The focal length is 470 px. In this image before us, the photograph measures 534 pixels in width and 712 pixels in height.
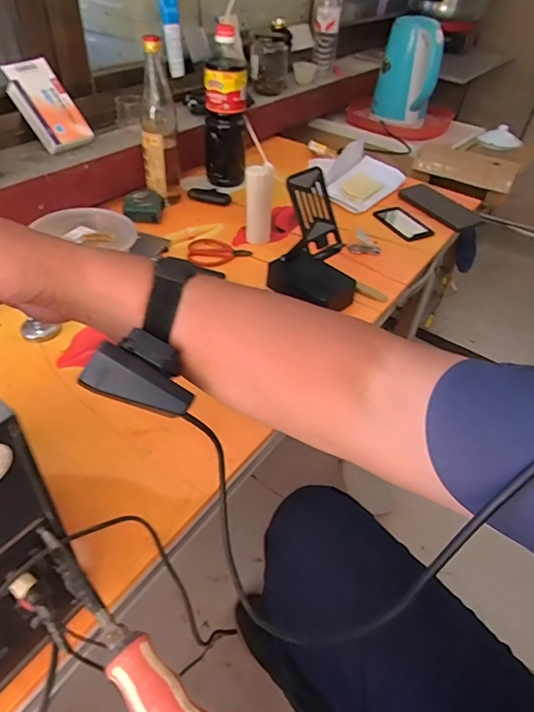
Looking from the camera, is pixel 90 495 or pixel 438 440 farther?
pixel 90 495

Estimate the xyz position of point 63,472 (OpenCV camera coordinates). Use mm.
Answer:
(-197, 113, 451)

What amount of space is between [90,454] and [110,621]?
0.240 meters

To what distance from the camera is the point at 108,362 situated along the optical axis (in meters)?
0.289

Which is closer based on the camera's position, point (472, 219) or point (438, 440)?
point (438, 440)

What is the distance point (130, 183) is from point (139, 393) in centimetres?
69.0

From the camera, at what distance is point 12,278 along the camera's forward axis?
0.293 m

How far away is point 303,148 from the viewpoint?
3.553 feet

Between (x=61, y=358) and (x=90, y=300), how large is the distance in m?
0.298

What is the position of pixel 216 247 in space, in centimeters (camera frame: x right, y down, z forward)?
(-8.7, -18.5, 79.5)

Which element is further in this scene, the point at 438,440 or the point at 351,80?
the point at 351,80

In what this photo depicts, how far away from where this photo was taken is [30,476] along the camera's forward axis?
0.847 feet

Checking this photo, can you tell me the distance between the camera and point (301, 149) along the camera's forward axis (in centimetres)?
108.5

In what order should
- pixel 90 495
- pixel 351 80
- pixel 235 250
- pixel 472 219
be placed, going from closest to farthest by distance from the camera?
pixel 90 495, pixel 235 250, pixel 472 219, pixel 351 80

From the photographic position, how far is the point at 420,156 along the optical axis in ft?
3.455

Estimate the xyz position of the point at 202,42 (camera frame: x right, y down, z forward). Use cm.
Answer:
(-14.2, -69.3, 103.2)

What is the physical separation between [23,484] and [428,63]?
4.450 ft

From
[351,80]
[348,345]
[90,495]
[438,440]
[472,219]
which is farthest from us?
[351,80]

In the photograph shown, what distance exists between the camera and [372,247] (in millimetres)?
799

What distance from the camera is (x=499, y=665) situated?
1.476ft

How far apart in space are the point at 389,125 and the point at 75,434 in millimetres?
1140

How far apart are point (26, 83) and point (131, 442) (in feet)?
2.044

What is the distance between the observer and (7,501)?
0.253m
